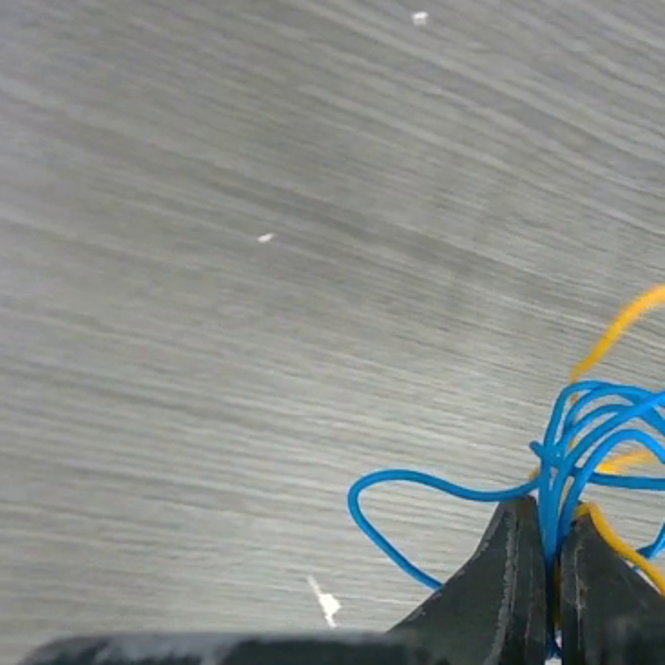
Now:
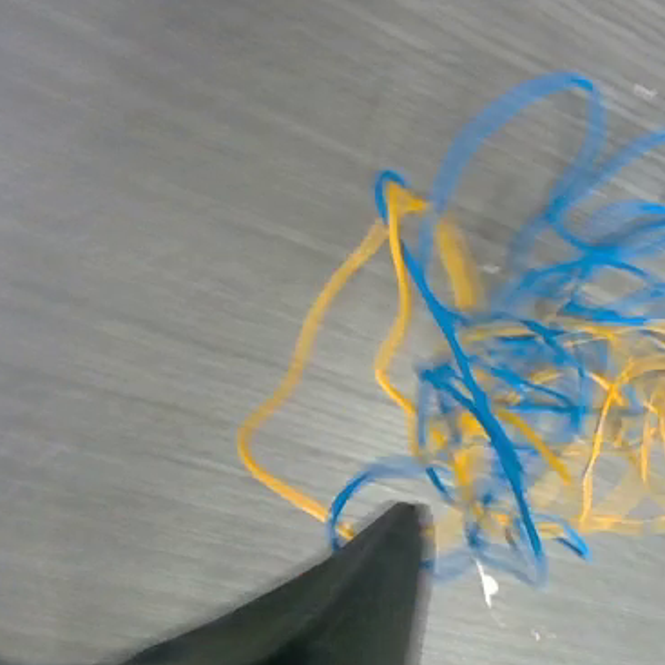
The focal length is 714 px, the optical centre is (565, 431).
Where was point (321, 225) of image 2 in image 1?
[39, 195]
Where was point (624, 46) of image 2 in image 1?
out of view
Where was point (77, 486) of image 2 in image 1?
out of view
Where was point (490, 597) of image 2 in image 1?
[331, 618]
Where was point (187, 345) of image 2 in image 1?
out of view
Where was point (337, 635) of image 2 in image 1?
on the gripper
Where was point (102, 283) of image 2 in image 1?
out of view
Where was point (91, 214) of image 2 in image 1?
out of view
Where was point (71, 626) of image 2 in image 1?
out of view
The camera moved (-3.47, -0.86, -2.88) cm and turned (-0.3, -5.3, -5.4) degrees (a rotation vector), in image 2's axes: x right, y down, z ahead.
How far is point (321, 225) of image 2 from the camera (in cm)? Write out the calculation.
In image 1: (39, 195)
Lens distortion: too large to triangulate
Estimated depth: about 21.7 cm
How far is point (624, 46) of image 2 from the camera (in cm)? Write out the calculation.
In image 1: out of view, so can't triangulate
Estimated depth: about 21.4 cm
